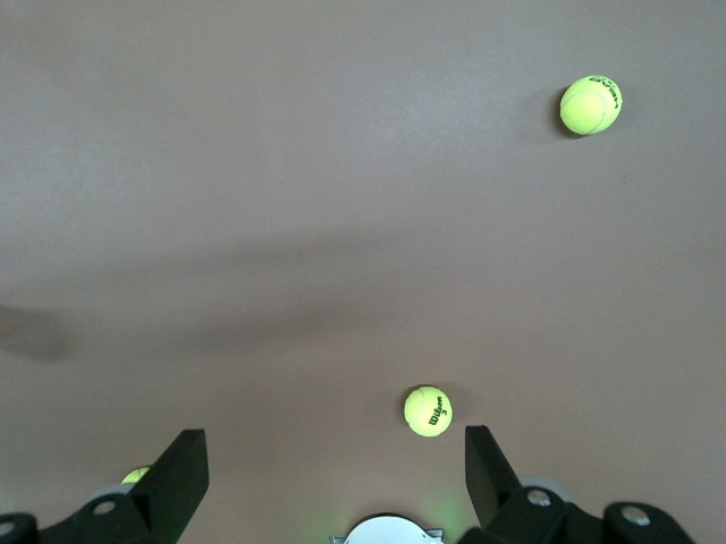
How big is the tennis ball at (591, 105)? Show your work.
True span ≈ 6.5 cm
Opposite edges: (571, 85), (610, 124)
Span in the image = √((610 − 571)² + (124 − 85)²) = 55 px
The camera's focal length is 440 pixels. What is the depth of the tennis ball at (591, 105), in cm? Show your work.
Distance = focal length × true span / span in the image = 440 × 6.5 / 55 = 52.0 cm
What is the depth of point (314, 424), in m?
0.670
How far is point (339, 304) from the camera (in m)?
0.623
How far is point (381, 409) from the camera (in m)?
0.661
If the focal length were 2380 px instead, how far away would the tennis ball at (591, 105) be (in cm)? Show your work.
Distance = focal length × true span / span in the image = 2380 × 6.5 / 55 = 281.3 cm
